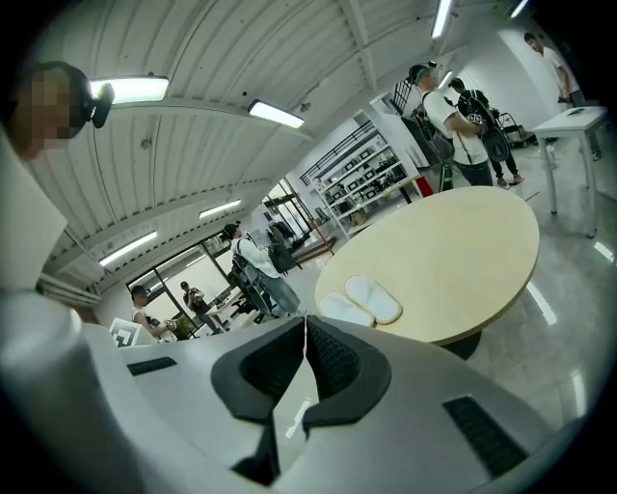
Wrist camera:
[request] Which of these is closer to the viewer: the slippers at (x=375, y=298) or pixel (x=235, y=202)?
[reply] the slippers at (x=375, y=298)
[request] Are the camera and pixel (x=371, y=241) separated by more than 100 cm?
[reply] no
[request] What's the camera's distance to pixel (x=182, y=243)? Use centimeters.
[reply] 374.5 cm
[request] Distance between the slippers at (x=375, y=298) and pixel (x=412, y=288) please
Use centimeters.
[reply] 10.6 cm
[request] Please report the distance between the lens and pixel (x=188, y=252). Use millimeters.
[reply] 3950 mm
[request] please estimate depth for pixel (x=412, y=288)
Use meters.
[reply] 0.335 m
